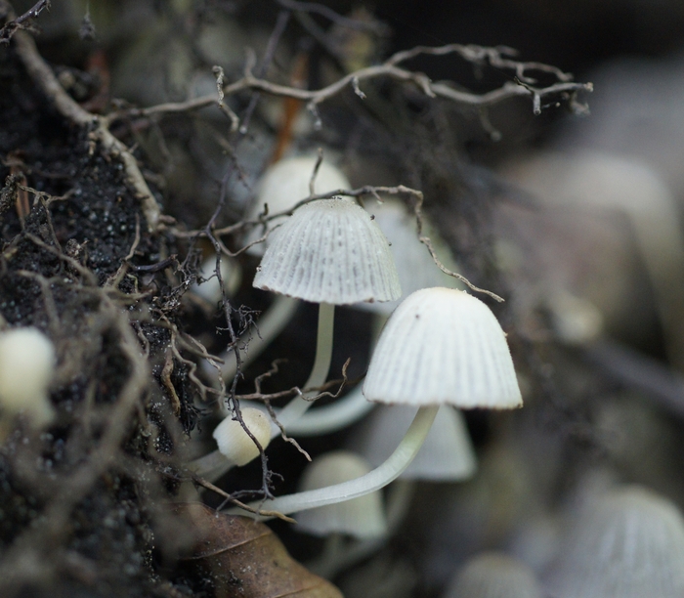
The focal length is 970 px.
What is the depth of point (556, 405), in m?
0.09
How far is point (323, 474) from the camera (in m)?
0.09
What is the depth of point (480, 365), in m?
0.06
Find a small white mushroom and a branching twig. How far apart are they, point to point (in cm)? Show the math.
Small white mushroom: pixel (423, 382), depth: about 6.0 cm
Branching twig: pixel (406, 75), depth: about 7.8 cm
Offset across the image: about 2.3 cm
Depth offset = 7.8 - 6.0 = 1.8 cm
Distance = sqrt(offset across the image^2 + depth offset^2) = sqrt(2.3^2 + 1.8^2) = 2.9 cm
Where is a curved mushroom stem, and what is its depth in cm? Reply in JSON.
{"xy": [363, 482], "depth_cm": 6.8}
